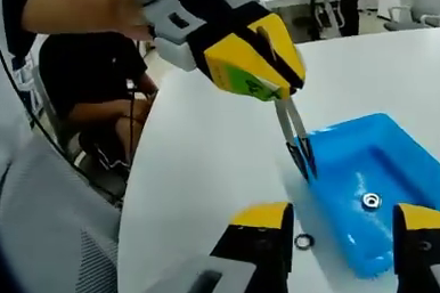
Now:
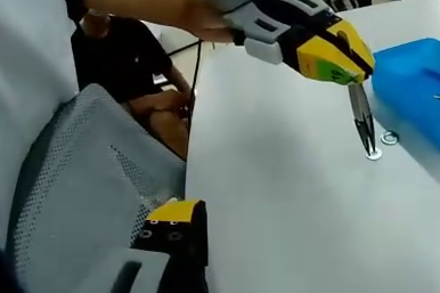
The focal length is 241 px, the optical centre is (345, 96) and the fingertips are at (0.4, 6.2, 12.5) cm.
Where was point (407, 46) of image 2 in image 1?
[354, 123]
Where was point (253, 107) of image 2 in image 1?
[194, 149]
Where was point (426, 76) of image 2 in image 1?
[370, 159]
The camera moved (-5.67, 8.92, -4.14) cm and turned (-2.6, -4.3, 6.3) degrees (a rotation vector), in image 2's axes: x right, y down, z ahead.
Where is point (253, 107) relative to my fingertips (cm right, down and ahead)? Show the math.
In image 1: (194, 149)
Lens distortion: too large to triangulate
Depth: about 33.6 cm
Right of the camera: about -13.5 cm
Down from the camera: about 1.6 cm
Offset = (right, down, depth) - fingertips = (-13.5, 1.6, 33.6) - (0.4, 6.2, 12.5) = (-13.9, -4.6, 21.1) cm
Would the fingertips close on that exact spot? no
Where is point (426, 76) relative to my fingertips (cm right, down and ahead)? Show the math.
In image 1: (370, 159)
Lens distortion: small
With the camera's turn undone = (370, 159) rotated by (2.6, 4.3, -6.3) degrees = (394, 144)
Disparity in y = 144 - 76 = 68 px
Pixels from centre = 144 - 96 = 48 px
Depth = (focal length * move down - pixels from centre * move ahead) / disparity = (241 * 8.92 - 48 * (-4.14)) / 68 = (2149.72 - (-198.72)) / 68 = 2348.44 / 68 = 34.5 cm
Right of the camera: about 12.2 cm
Down from the camera: about -3.0 cm
Offset = (right, down, depth) - fingertips = (12.2, -3.0, 34.5) - (0.4, 6.2, 12.5) = (11.8, -9.2, 22.0) cm
Would the fingertips close on that exact spot? no
